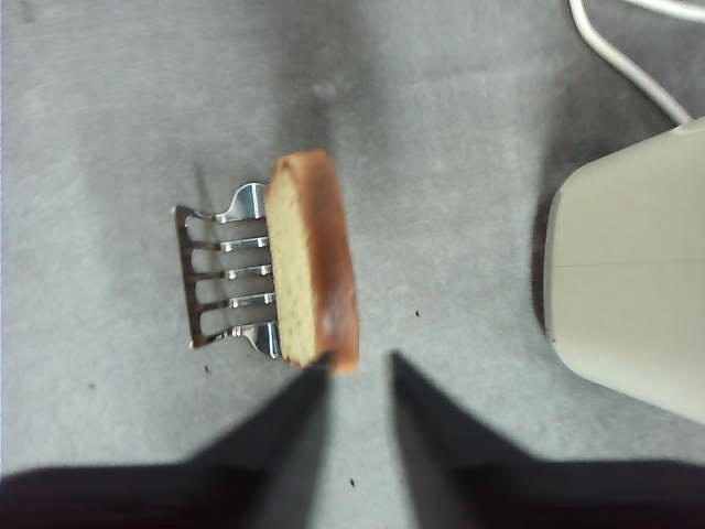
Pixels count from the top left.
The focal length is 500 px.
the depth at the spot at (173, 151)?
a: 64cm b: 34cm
b
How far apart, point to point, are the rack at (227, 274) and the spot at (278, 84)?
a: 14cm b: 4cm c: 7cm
a
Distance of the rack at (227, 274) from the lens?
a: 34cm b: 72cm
a
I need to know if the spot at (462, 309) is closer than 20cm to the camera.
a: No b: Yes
a
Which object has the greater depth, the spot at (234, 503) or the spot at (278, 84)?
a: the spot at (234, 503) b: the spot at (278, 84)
b
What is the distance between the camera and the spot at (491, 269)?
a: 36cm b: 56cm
a
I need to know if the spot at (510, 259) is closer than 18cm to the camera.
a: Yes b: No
b
